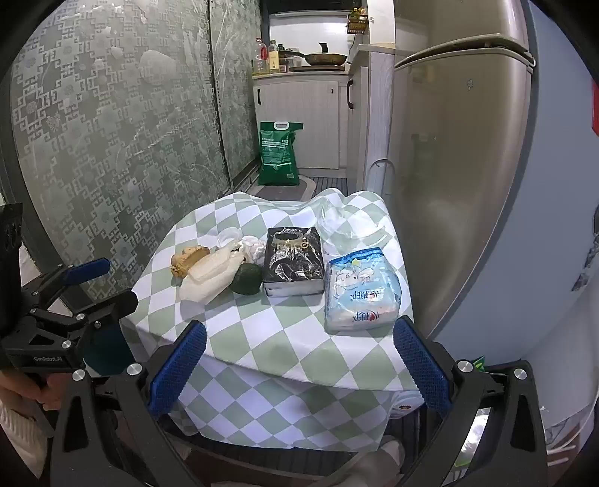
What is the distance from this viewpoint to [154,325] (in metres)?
0.170

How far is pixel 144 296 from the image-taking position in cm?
19.4

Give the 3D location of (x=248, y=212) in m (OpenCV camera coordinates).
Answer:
(-0.063, -0.051, 0.285)

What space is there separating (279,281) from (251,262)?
0.041 meters

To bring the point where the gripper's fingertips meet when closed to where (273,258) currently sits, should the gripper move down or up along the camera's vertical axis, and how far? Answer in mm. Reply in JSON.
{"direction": "up", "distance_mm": 32}

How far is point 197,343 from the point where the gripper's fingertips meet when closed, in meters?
0.059

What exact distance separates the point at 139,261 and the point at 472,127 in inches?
30.75

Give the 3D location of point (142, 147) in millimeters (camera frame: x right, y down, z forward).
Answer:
(-462, -312, 513)

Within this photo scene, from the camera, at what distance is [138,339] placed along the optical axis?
7.10 inches

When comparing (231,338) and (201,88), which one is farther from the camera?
(201,88)

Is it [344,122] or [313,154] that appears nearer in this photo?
[344,122]

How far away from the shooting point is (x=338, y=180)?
4.831 ft

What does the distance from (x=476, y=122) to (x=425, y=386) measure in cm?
21.1

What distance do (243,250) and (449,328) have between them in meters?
0.291

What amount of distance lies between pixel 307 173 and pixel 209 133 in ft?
2.613

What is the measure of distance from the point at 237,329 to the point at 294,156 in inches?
55.40

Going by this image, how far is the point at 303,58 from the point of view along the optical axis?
1.227 m

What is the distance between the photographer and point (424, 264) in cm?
30.2

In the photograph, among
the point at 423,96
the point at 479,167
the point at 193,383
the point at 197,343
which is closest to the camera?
the point at 197,343

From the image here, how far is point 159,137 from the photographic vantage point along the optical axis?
0.574m

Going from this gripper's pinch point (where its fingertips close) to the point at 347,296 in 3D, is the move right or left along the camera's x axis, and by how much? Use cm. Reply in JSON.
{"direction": "right", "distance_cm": 3.6}

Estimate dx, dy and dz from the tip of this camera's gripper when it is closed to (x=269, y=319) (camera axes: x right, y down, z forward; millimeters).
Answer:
(-24, 16, 50)

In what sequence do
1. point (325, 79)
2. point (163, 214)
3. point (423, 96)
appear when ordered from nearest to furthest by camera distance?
1. point (423, 96)
2. point (163, 214)
3. point (325, 79)

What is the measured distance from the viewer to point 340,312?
16.5 centimetres

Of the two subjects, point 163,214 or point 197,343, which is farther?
point 163,214

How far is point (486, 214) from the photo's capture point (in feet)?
0.499

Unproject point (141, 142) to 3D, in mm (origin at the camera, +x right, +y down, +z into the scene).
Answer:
(-462, -327, 502)
